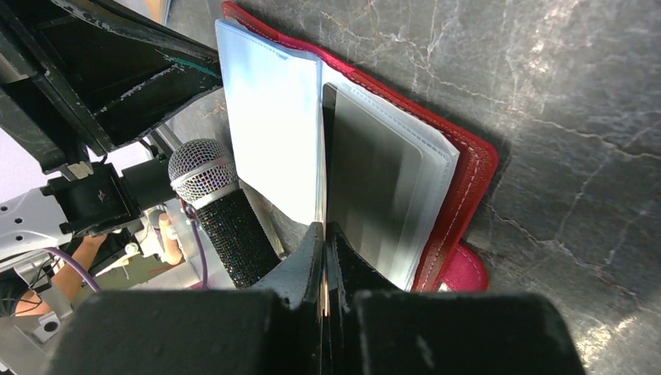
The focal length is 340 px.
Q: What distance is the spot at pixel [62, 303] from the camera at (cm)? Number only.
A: 80.7
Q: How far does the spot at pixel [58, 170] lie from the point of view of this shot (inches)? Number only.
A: 5.8
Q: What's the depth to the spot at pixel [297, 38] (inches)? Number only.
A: 5.6
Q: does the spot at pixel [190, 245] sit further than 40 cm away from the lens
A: yes
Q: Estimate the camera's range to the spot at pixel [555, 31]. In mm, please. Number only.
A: 71
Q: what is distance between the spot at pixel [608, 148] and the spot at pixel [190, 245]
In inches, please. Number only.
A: 31.0
